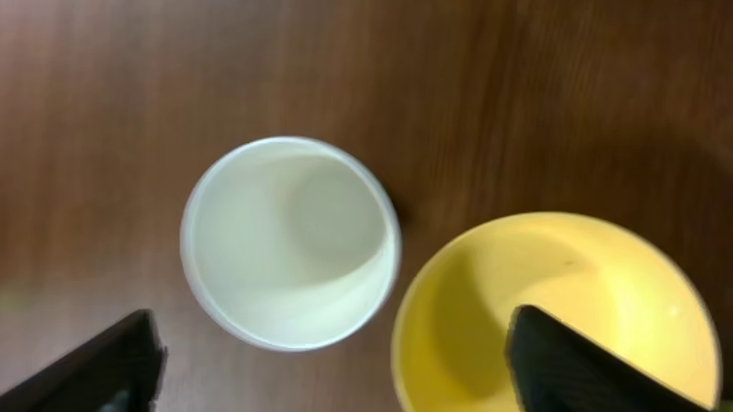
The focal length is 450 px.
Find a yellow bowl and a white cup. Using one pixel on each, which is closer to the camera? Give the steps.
Yellow bowl: pixel (563, 262), depth ≈ 21.7 cm
White cup: pixel (290, 231), depth ≈ 24.6 cm
Depths: 21.7 < 24.6
Closer: yellow bowl
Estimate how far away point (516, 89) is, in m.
0.223
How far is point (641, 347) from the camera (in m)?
0.199
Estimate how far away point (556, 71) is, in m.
0.220
